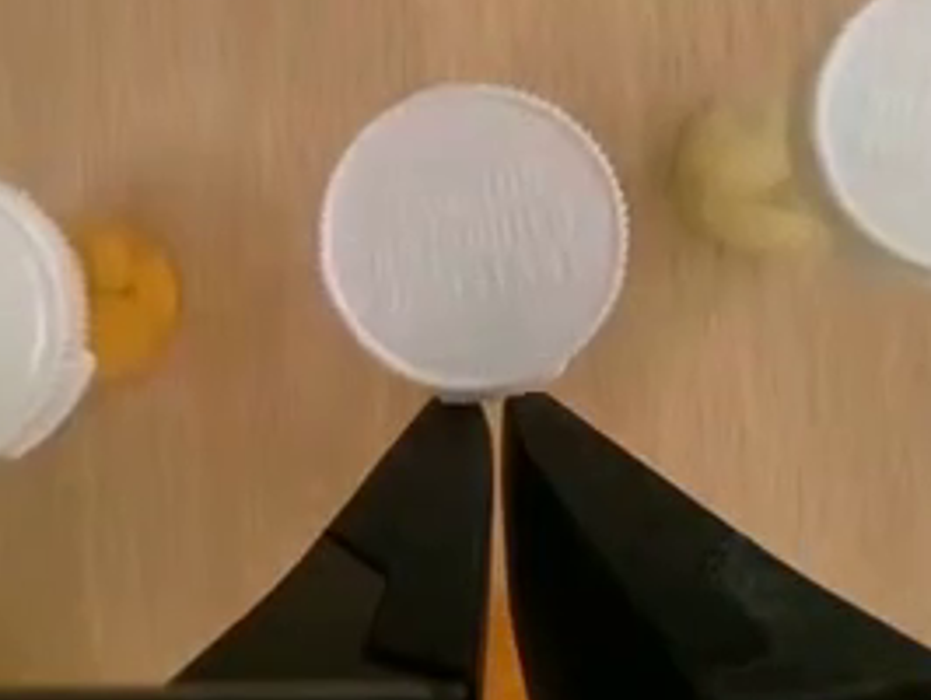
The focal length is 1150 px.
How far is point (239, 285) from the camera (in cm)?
16.1
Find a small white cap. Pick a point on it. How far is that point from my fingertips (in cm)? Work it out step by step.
Where the fingertips would meet: pixel (521, 459), depth ≈ 10.9 cm
Small white cap: pixel (470, 215), depth ≈ 9.9 cm
Ahead = object depth − fingertip depth = 9.9 − 10.9 = -1.0 cm
Right of the fingertips ≈ -0.5 cm
Down from the fingertips ≈ -2.3 cm
Distance = √(ahead² + right² + down²) = √((-1.0)² + (-0.5)² + (-2.3)²) = 2.6 cm
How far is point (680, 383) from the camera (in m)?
0.16
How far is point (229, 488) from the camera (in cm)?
16.1
